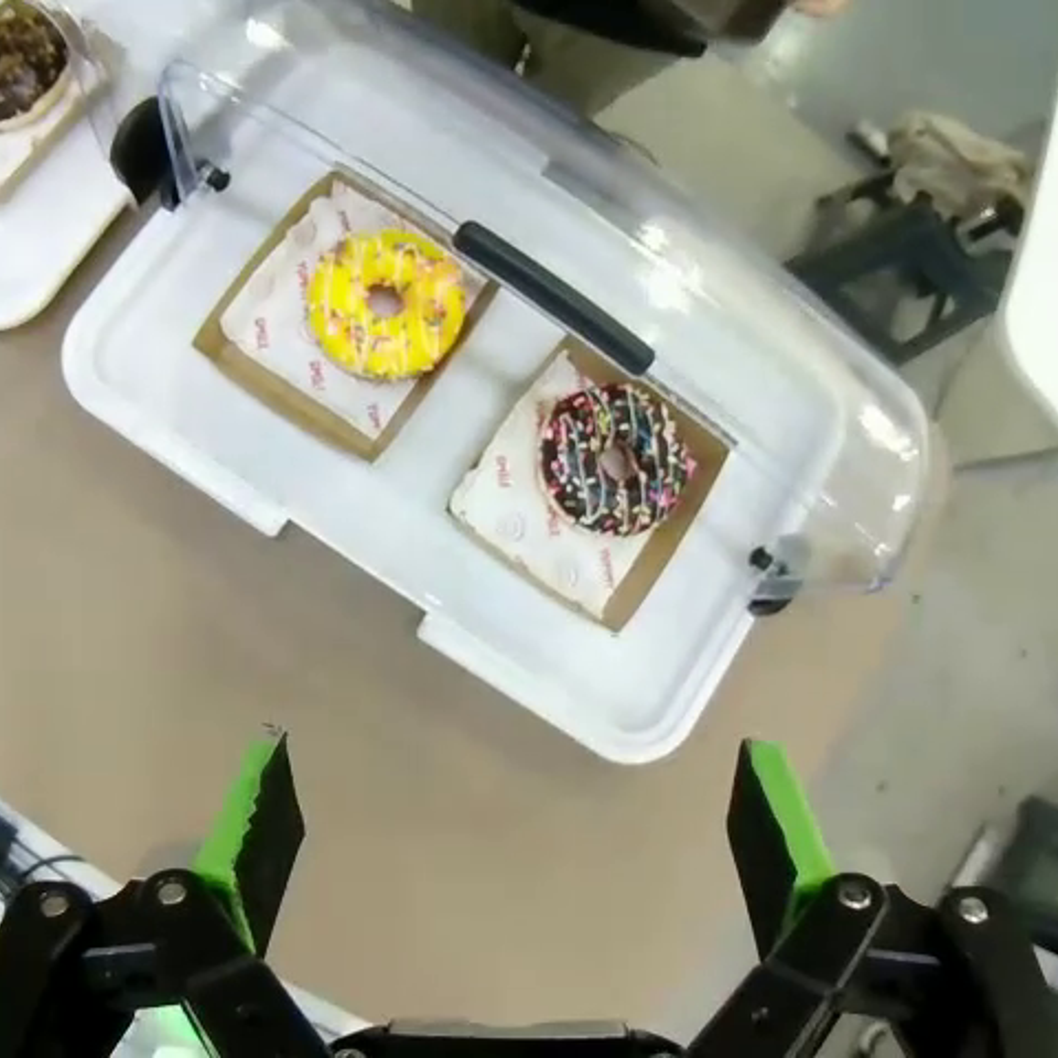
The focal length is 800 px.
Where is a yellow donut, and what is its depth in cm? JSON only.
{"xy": [384, 292], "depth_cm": 46.5}
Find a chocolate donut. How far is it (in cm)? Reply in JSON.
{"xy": [618, 417], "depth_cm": 46.8}
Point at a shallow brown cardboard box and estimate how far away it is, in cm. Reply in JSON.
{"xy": [272, 386], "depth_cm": 46.2}
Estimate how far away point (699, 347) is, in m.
0.328
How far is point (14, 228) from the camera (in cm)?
43.2
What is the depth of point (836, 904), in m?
0.086
